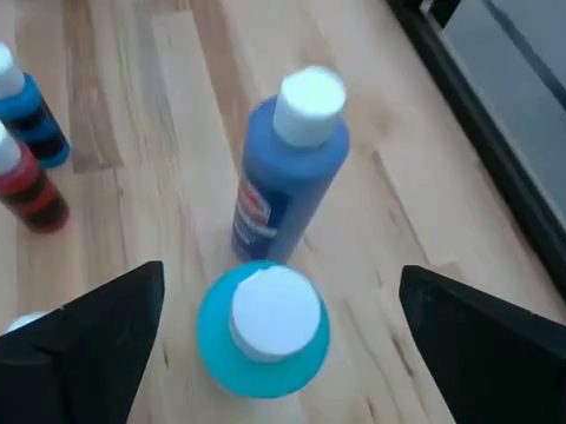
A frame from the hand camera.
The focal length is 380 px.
[request] If the gripper slid straight sideways into the red bottle @ (6, 170), which side of the red bottle @ (6, 170), as the camera sees it, would take the hit, right or left?
[reply] right
[request] If a gradient fades the image to black at its bottom edge, which of the white cap @ (310, 104) or the red bottle @ (6, 170) would be dimmed more?
[reply] the red bottle
[request] If you cropped inward from the left edge of this photo, which would be cut off first, the tall blue bottle @ (297, 133) or the red bottle @ (6, 170)?
[reply] the red bottle
[request] Rotating the picture 90 degrees counterclockwise, which would sit farther right, the white cap @ (310, 104) or the red bottle @ (6, 170)?
[reply] the red bottle
